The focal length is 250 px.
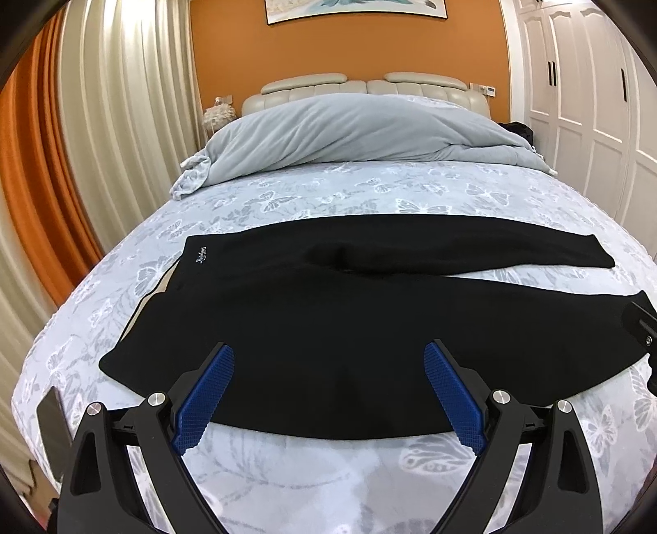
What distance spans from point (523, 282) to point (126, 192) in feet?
5.930

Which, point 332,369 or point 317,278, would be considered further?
point 317,278

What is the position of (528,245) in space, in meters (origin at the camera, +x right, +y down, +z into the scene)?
(0.353, -0.055, 0.349)

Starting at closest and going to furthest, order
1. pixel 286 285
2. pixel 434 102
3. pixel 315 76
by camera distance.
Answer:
pixel 286 285, pixel 434 102, pixel 315 76

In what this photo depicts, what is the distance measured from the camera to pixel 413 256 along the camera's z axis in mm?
332

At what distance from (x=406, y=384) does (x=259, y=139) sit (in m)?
0.904

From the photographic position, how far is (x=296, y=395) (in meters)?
0.212

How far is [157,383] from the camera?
0.221 meters

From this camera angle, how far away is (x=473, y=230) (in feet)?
1.273

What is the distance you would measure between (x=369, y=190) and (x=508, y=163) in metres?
0.808

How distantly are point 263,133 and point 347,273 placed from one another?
752 millimetres

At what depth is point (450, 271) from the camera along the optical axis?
324 millimetres

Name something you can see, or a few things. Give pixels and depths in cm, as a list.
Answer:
- bed (328,194): 63.4 cm
- grey duvet (350,131): 79.2 cm

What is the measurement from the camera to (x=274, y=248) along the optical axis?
40.4 centimetres

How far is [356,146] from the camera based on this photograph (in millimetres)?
830

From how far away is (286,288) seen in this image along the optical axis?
1.003 ft

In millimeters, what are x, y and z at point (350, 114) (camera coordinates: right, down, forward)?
(72, -568, 765)

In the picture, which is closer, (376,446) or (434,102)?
(376,446)
